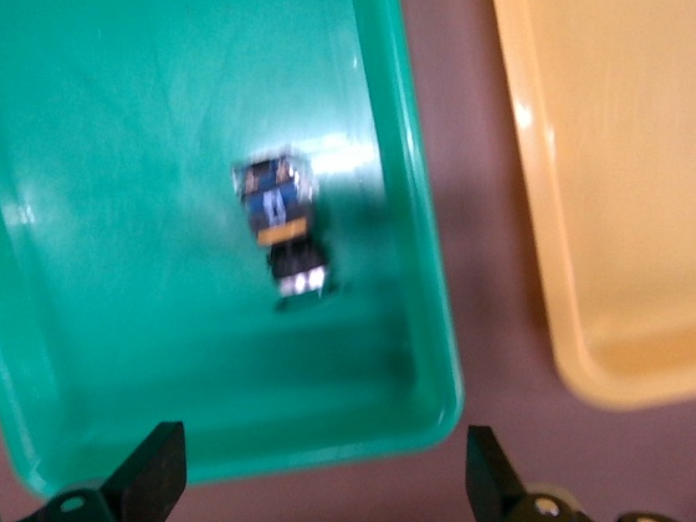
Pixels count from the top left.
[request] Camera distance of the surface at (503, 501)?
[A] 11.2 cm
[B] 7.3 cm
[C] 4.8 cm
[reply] [A] 11.2 cm
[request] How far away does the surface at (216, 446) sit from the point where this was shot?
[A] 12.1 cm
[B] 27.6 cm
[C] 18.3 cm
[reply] [B] 27.6 cm
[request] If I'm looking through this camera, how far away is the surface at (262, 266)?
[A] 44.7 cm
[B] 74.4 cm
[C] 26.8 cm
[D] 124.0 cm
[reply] [C] 26.8 cm
